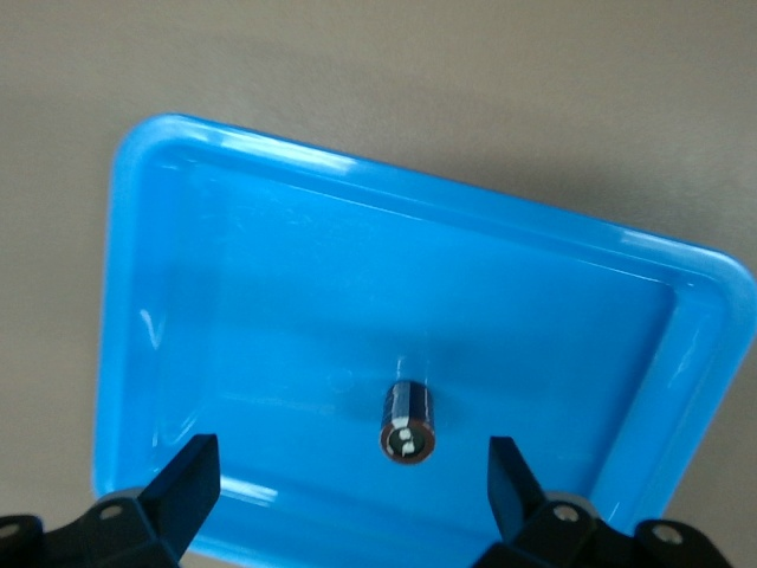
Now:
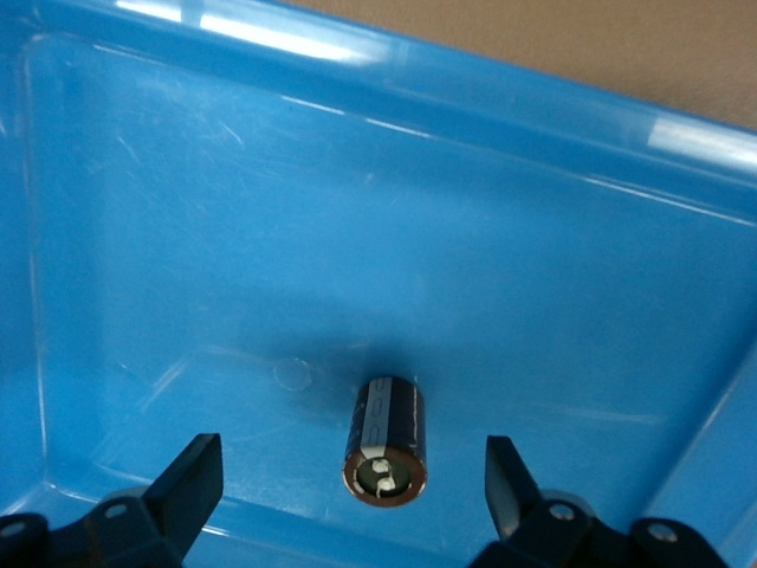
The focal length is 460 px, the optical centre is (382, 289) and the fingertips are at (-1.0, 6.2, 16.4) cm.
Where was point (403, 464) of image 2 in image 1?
[420, 433]
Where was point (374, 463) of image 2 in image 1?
[400, 432]
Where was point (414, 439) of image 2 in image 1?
[427, 417]
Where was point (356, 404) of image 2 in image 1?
[386, 399]
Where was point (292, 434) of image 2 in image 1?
[338, 425]
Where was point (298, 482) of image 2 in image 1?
[341, 463]
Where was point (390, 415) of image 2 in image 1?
[410, 402]
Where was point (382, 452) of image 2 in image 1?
[406, 423]
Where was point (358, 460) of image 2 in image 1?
[390, 430]
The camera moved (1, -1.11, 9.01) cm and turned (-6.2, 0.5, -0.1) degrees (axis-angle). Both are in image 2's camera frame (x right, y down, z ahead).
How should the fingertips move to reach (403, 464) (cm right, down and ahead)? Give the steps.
In image 1: (420, 433)
Lens distortion: small
Corrected for the turn = (420, 433) rotated by (6.2, -0.5, 0.1) degrees = (415, 380)
Shift in y = 380 - 464 = -84 px
Pixels from centre = 380 - 289 = 91 px
Depth = (focal length * move down - pixels from centre * move ahead) / shift = (460 * (-1.11) - 91 * 9.01) / (-84) = (-510.6 - 819.91) / (-84) = -1330.51 / (-84) = 15.8 cm
Right of the camera = (x - centre x) * depth / focal length = (403 - 382) * 15.8 / 460 = 0.7 cm
Down from the camera = (y - centre y) * depth / focal length = (464 - 289) * 15.8 / 460 = 6.0 cm
From the fingertips = (right, down, depth) - fingertips = (0.7, 6.0, 15.8) - (-1.0, 6.2, 16.4) = (1.7, -0.2, -0.6) cm
Between the fingers? yes
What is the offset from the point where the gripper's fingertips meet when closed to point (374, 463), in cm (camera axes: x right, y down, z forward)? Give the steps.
In image 1: (400, 432)
Lens distortion: small
Corrected for the turn = (400, 432) rotated by (6.2, -0.5, 0.1) degrees = (395, 379)
Shift in y = 379 - 463 = -84 px
Pixels from centre = 379 - 289 = 90 px
Depth = (focal length * move down - pixels from centre * move ahead) / shift = (460 * (-1.11) - 90 * 9.01) / (-84) = (-510.6 - 810.9) / (-84) = -1321.5 / (-84) = 15.7 cm
Right of the camera = (x - centre x) * depth / focal length = (374 - 382) * 15.7 / 460 = -0.3 cm
Down from the camera = (y - centre y) * depth / focal length = (463 - 289) * 15.7 / 460 = 5.9 cm
From the fingertips = (right, down, depth) - fingertips = (-0.3, 5.9, 15.7) - (-1.0, 6.2, 16.4) = (0.7, -0.3, -0.7) cm
Between the fingers? yes
